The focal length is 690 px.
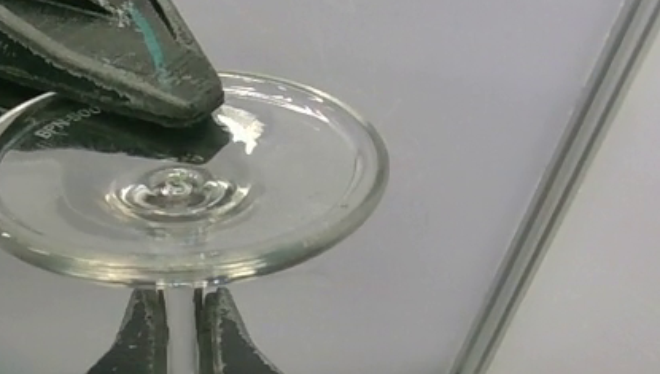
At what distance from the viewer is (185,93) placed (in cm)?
12.3

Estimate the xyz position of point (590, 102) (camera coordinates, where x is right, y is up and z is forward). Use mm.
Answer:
(278, 90, 825)

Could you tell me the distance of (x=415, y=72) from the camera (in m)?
0.73

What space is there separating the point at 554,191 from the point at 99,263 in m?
0.82

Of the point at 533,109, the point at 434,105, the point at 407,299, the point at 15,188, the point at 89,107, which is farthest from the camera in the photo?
the point at 407,299

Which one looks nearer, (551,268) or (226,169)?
(226,169)

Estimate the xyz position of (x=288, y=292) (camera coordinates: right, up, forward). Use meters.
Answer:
(-0.049, -0.122, 0.796)

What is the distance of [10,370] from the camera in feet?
2.26

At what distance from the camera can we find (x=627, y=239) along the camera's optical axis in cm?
79.8

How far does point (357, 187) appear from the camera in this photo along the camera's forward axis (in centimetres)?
11.5

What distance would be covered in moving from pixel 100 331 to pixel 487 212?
1.540 feet

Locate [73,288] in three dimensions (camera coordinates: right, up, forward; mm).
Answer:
(-266, -106, 679)

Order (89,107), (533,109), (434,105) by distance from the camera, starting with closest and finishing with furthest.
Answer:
(89,107)
(434,105)
(533,109)

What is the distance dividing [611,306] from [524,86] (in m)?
0.25

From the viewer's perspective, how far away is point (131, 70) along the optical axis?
125 mm

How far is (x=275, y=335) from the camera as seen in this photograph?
0.82 metres

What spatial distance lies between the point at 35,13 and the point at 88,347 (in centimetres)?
64.9

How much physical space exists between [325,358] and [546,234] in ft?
0.99

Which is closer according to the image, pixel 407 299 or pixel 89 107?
pixel 89 107

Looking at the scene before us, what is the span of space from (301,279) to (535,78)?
0.33 m

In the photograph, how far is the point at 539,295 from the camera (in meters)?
0.89

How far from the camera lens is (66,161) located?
0.375ft

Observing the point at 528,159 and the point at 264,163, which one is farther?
the point at 528,159
